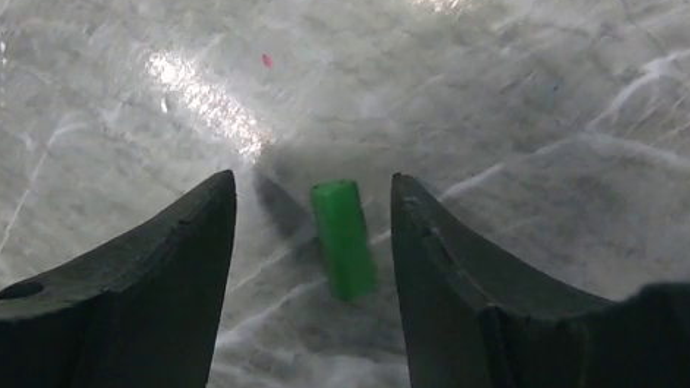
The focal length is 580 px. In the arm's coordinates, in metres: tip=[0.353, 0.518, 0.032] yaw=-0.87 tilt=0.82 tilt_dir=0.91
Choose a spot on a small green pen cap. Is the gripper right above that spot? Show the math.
Small green pen cap: at (337, 204)
Where the gripper would land: (319, 181)
Offset right in the picture: about 0.005 m
Offset up in the picture: about -0.006 m
Picture right, in the arm's axes = (cos(yaw), sin(yaw)) = (cos(-0.87), sin(-0.87)) = (0.645, -0.764)
Picture up, in the arm's axes = (-sin(yaw), cos(yaw)) = (0.764, 0.645)
Move = offset right * picture right + offset up * picture up = 0.005 * (0.645, -0.764) + (-0.006) * (0.764, 0.645) = (-0.001, -0.008) m
Target = tip + move = (0.353, 0.518) + (-0.001, -0.008) = (0.352, 0.510) m
Length of the move = sqrt((-0.001)^2 + (-0.008)^2) = 0.008 m
Lined up (within 0.02 m)? 0.008 < 0.02, so yes
